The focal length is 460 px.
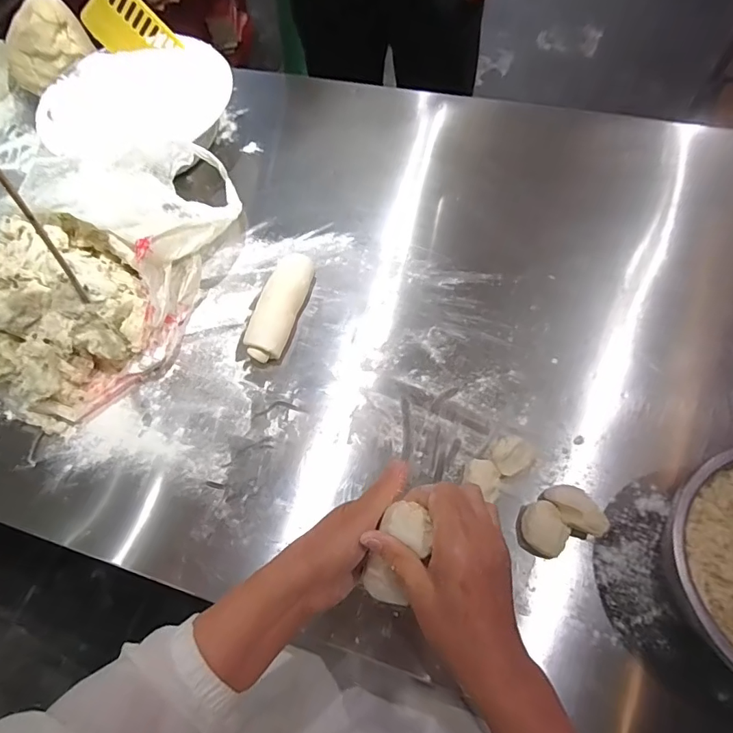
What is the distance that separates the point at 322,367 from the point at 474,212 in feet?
4.642

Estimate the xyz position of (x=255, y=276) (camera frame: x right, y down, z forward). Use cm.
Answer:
(-14.8, -11.6, 60.6)

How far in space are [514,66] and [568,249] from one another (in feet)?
3.095

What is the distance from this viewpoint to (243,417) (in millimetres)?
516

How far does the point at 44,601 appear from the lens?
42.62 inches

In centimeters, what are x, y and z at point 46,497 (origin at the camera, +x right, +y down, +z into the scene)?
(-35.2, 14.4, 47.2)

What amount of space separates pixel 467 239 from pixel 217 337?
1.438m

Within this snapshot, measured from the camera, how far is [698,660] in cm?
42.2

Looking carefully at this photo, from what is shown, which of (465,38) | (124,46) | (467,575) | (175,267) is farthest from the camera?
(465,38)

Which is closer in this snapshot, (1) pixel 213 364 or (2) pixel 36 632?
(1) pixel 213 364

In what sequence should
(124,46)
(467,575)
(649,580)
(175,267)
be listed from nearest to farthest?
(467,575) → (649,580) → (175,267) → (124,46)

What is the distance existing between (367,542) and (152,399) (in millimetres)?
332

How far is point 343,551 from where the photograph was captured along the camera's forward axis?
12.94 inches

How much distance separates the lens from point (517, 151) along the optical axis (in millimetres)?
1631

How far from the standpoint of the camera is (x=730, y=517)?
406mm

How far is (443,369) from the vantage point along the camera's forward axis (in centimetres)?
55.1

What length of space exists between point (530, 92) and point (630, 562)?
2005mm

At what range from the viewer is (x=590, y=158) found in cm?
153.8

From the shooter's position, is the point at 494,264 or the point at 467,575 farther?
the point at 494,264

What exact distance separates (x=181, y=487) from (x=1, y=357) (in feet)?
0.812

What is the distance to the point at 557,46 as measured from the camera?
2.092m

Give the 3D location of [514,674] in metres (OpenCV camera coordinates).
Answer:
(0.092, 0.196, 0.290)

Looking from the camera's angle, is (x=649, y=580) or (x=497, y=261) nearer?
(x=649, y=580)
